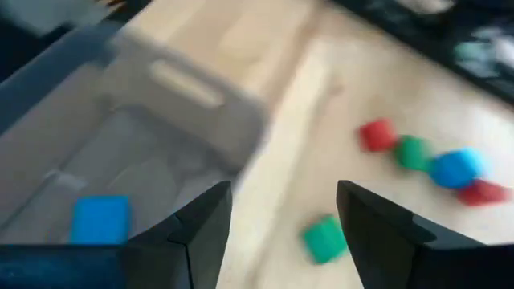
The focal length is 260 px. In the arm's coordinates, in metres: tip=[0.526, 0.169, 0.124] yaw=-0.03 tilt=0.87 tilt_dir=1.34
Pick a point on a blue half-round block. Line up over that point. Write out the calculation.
Blue half-round block: pixel (458, 165)
Where the gripper would land: (237, 236)
Gap right in the picture ~ 0.242 m
Gap up in the picture ~ 0.079 m
Picture right, in the arm's axes = (cos(yaw), sin(yaw)) = (cos(-0.03), sin(-0.03)) = (1.000, -0.030)
Picture up, in the arm's axes = (-sin(yaw), cos(yaw)) = (0.030, 1.000)
Move = gap right * picture right + gap up * picture up = 0.242 * (1.000, -0.030) + 0.079 * (0.030, 1.000) = (0.244, 0.072) m
Target = tip + move = (0.526, 0.169) + (0.244, 0.072) = (0.770, 0.241) m
Length of the move = sqrt(0.244**2 + 0.072**2) = 0.254 m
Lined up to begin with (within 0.02 m)? 0.254 >= 0.02, so no
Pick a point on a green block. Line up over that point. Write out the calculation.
Green block: pixel (324, 237)
Where the gripper would land: (237, 236)
Gap right in the picture ~ 0.072 m
Gap up in the picture ~ -0.001 m
Picture right, in the arm's axes = (cos(yaw), sin(yaw)) = (cos(-0.03), sin(-0.03)) = (1.000, -0.030)
Picture up, in the arm's axes = (-sin(yaw), cos(yaw)) = (0.030, 1.000)
Move = gap right * picture right + gap up * picture up = 0.072 * (1.000, -0.030) + (-0.001) * (0.030, 1.000) = (0.072, -0.003) m
Target = tip + move = (0.526, 0.169) + (0.072, -0.003) = (0.598, 0.166) m
Length of the move = sqrt(0.072**2 + (-0.003)**2) = 0.072 m
Lined up to begin with (within 0.02 m)? 0.072 >= 0.02, so no
